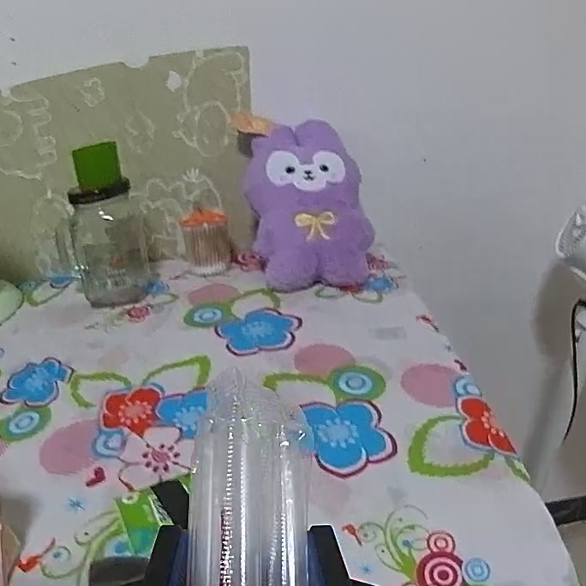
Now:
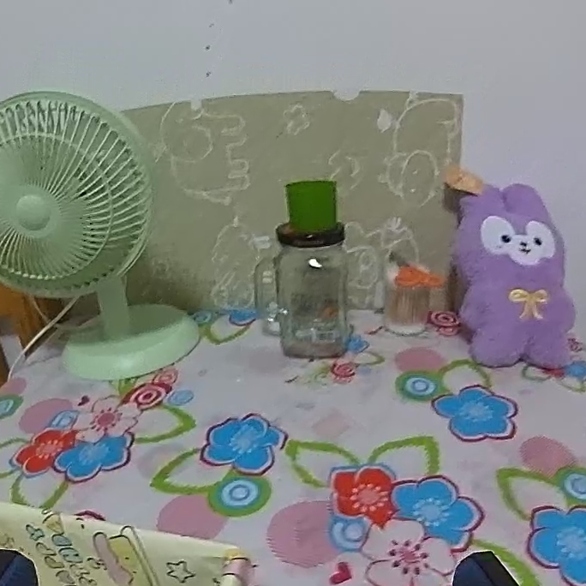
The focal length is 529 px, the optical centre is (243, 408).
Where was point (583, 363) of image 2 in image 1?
[386, 279]
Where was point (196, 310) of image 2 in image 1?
[23, 280]
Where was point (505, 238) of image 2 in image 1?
[290, 169]
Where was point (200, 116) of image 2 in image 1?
[10, 102]
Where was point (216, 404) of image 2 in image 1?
[21, 355]
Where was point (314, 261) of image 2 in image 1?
[105, 215]
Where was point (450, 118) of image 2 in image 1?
[237, 69]
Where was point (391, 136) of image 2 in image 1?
[181, 94]
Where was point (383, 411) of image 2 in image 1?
[165, 340]
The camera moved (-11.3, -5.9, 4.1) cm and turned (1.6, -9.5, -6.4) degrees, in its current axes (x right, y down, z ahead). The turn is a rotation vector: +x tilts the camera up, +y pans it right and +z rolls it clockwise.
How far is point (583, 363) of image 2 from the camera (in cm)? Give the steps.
Same point in image 1: (386, 279)
Lens distortion: too large to triangulate
Depth ≈ 51.3 cm
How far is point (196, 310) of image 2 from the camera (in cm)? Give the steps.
Same point in image 1: (23, 280)
Lens distortion: too large to triangulate
Depth ≈ 72.6 cm
